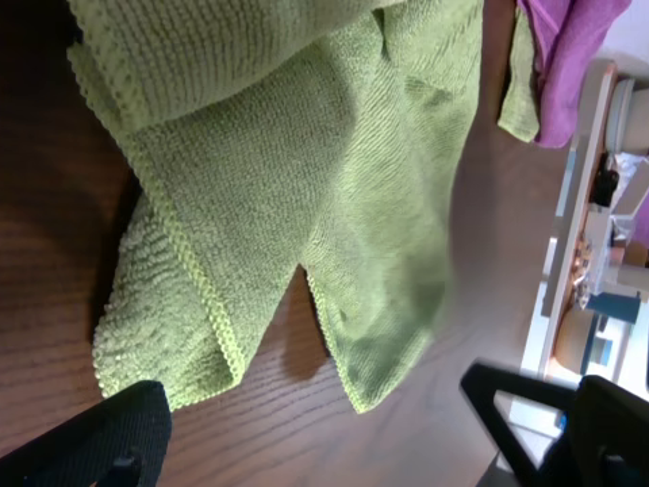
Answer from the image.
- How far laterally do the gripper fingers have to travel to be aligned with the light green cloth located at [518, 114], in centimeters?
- 15cm to the right
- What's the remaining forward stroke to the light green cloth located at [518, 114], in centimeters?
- 35cm
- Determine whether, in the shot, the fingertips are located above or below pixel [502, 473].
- above
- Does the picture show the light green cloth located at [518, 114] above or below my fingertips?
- above
